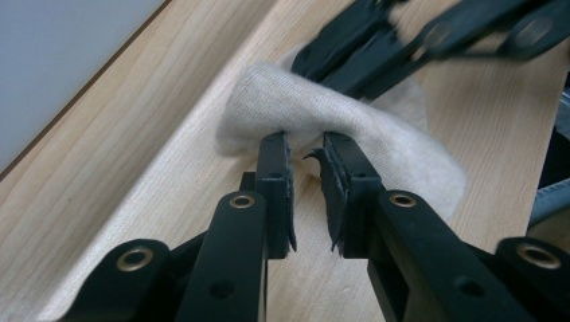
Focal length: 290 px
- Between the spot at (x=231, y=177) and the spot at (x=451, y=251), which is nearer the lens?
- the spot at (x=451, y=251)
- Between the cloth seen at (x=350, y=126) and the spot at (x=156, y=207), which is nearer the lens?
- the cloth seen at (x=350, y=126)
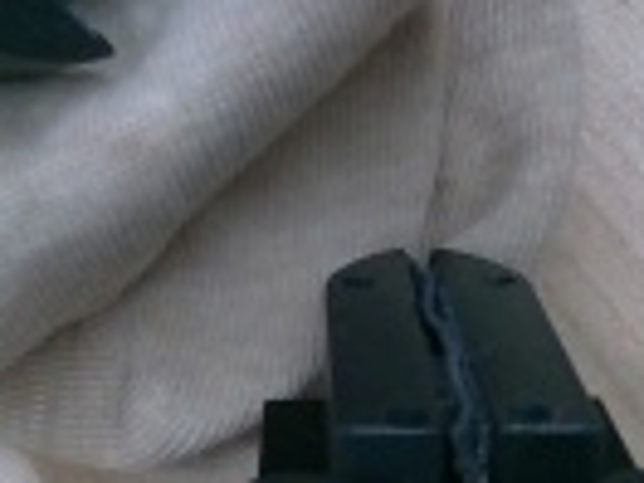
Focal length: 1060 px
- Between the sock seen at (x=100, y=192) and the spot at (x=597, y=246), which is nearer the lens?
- the sock seen at (x=100, y=192)
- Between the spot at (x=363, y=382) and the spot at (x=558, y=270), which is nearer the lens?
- the spot at (x=363, y=382)
